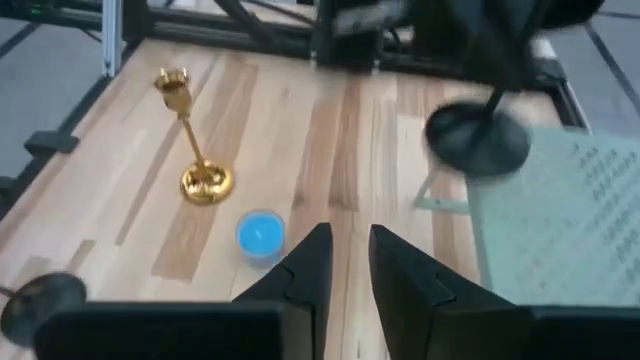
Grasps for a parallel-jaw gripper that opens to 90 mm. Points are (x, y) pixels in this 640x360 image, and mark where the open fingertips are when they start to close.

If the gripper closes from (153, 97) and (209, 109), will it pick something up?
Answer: Yes

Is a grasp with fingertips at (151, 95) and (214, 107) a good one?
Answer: Yes

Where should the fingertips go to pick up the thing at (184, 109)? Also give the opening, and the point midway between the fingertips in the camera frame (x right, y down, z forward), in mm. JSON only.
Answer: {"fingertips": [[153, 113], [207, 98]], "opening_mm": 51, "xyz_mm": [-133, -73, 307]}

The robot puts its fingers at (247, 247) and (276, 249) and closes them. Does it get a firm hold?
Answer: No

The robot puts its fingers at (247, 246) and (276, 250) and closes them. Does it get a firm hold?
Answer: No

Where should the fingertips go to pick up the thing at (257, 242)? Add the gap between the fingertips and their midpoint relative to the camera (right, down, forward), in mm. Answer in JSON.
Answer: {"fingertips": [[230, 251], [294, 236]], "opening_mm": 71, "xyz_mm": [-65, 67, 357]}

